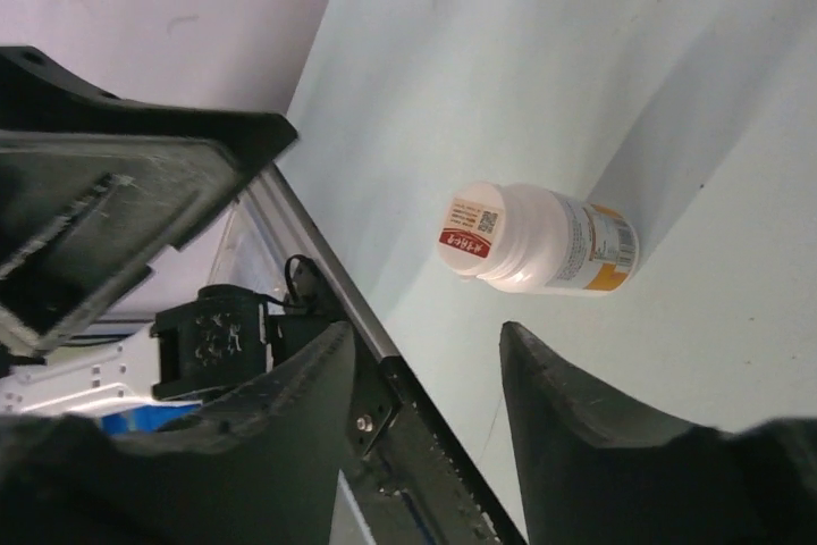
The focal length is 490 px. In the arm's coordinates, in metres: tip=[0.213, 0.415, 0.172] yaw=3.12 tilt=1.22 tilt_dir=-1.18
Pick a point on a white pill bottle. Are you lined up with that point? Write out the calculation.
White pill bottle: pixel (533, 241)
Going straight down, the gripper lands at: (650, 337)
Error right in the picture ~ -0.004 m
Error up in the picture ~ 0.038 m
Picture right, in the arm's axes = (cos(yaw), sin(yaw)) = (cos(3.12), sin(3.12)) = (-1.000, 0.022)
Picture up, in the arm's axes = (-sin(yaw), cos(yaw)) = (-0.022, -1.000)
Move = error right * picture right + error up * picture up = -0.004 * (-1.000, 0.022) + 0.038 * (-0.022, -1.000) = (0.003, -0.038) m
New position = tip + move = (0.213, 0.415) + (0.003, -0.038) = (0.216, 0.377) m
Distance to move = sqrt(0.003**2 + (-0.038)**2) = 0.038 m
Lined up (within 0.02 m)? 0.038 >= 0.02, so no
